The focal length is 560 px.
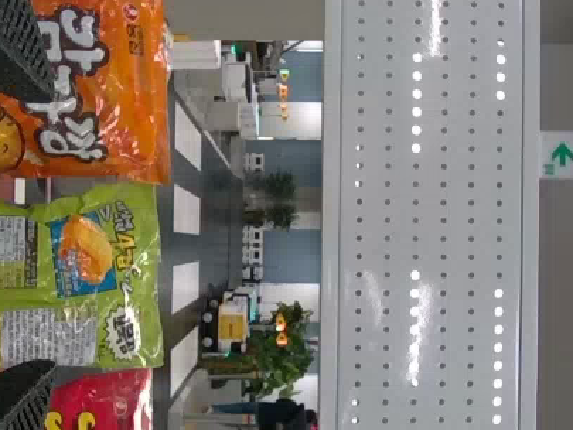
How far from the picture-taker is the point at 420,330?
0.49 metres

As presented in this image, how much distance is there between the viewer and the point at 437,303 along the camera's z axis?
0.49m

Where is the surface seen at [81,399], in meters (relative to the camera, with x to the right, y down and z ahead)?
(-0.168, 0.152, 0.447)

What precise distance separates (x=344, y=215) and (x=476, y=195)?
0.387 ft

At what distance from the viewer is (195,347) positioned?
716.8 centimetres

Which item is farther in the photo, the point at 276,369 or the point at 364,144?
the point at 276,369

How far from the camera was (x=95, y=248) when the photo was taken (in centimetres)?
44.7

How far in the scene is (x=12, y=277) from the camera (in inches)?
16.24

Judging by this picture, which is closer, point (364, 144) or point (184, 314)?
point (364, 144)

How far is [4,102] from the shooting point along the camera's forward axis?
42.1cm

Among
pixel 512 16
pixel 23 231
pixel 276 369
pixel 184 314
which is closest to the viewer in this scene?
pixel 23 231

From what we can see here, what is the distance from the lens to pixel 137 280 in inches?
18.63

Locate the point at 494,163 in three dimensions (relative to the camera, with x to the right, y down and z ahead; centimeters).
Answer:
(18.4, -4.5, 49.9)

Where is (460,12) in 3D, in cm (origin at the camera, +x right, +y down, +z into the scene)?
(15.4, -18.1, 50.2)

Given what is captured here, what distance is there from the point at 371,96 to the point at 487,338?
237 mm

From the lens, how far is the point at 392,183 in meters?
0.49

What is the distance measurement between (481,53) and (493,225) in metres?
0.15

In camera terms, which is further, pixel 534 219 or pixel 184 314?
pixel 184 314

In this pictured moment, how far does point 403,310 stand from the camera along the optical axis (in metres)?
0.49

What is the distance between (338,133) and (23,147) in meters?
0.26

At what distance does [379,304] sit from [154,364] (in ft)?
0.68

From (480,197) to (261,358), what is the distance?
7745 mm

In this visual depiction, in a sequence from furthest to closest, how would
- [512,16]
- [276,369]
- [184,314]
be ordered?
[276,369] → [184,314] → [512,16]
